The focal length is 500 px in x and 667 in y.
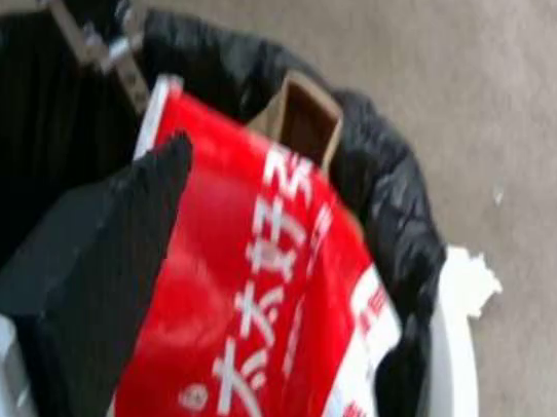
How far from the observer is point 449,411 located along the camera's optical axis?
20.2 cm

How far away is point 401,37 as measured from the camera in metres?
0.816

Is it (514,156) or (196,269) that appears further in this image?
(514,156)

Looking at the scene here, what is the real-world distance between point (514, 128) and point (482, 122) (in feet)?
0.280

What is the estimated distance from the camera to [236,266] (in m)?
0.150

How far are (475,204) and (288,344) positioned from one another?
69.2 cm

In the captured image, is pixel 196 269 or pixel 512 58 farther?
pixel 512 58

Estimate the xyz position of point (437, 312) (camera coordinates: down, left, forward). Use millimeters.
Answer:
(36, -73, 223)

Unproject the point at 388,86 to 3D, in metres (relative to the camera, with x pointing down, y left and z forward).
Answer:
(-0.145, -0.177, 0.768)

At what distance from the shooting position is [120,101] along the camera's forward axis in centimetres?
28.3

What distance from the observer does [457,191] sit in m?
0.760

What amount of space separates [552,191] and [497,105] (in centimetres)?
15.8

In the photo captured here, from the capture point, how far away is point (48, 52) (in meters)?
0.257

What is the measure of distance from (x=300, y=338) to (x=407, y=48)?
734 mm

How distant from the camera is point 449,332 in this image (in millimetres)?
216

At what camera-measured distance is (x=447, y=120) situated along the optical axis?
0.800 metres

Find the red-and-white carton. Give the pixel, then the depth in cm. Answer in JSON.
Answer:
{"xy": [263, 317], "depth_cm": 15.2}
